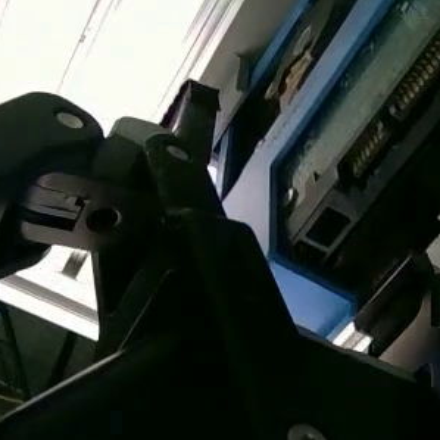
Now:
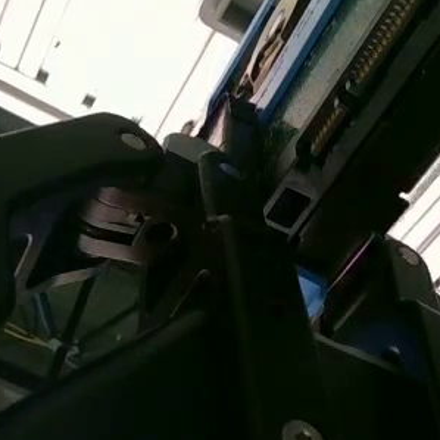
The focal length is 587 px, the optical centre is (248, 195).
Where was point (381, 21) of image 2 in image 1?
moved
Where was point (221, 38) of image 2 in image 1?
hidden
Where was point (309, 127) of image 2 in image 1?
moved
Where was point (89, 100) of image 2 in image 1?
hidden
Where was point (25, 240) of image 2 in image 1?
on the gripper
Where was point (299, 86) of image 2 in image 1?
moved
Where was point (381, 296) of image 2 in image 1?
on the gripper
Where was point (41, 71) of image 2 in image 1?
out of view
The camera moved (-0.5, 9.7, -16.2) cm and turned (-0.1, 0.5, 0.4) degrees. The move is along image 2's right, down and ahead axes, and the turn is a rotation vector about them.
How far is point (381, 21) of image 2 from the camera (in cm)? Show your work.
Match in image 1: it moved, so can't triangulate
Estimated depth ≈ 11.2 cm
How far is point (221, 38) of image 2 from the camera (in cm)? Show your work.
Match in image 1: hidden, so can't triangulate
Estimated depth ≈ 44.5 cm
